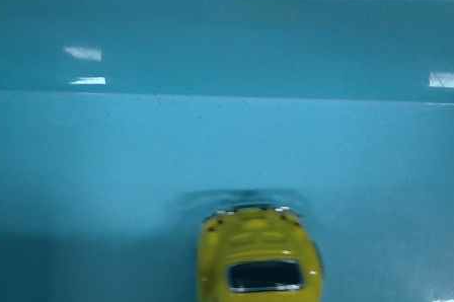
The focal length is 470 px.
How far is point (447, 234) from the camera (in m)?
0.189
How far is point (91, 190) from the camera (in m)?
0.193
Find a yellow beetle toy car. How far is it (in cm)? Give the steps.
Location: (259, 263)
Edge pixels: (197, 292), (321, 290)
Size in the image = sqrt((321 - 197)^2 + (292 - 290)^2) = 124 px
Actual size: about 4.3 cm
Depth = focal length * actual size / size in the image = 470 * 4.3 / 124 = 16.3 cm
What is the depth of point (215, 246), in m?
0.162
